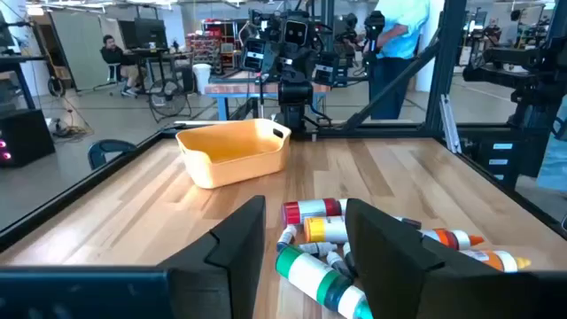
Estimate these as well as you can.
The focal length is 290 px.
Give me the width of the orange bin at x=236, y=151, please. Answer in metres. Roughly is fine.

~0.19 m

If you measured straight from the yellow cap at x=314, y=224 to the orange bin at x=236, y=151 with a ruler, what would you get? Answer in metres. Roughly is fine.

~0.34 m

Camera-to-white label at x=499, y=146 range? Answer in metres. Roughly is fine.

~0.73 m

